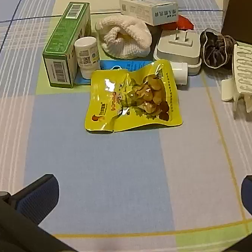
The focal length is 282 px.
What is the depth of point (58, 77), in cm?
32.6
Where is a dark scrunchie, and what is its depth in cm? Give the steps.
Pixel: (218, 46)
Endpoints: (200, 46), (232, 54)
Size in pixels = sqrt((232 - 200)^2 + (54 - 46)^2) = 33 px
Real size ≈ 4.2 cm
Depth = focal length * real size / size in pixels = 282 * 4.2 / 33 = 35.9 cm
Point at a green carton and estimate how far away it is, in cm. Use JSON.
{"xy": [66, 44], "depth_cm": 30.7}
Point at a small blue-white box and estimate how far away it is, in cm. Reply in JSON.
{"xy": [148, 10], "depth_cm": 34.1}
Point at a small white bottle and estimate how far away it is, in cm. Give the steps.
Pixel: (87, 53)
Endpoints: (84, 37), (91, 76)
Size in pixels = sqrt((91 - 84)^2 + (76 - 37)^2) = 40 px
Real size ≈ 4.8 cm
Depth = focal length * real size / size in pixels = 282 * 4.8 / 40 = 33.8 cm
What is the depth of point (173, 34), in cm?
36.7
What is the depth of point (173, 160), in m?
0.291
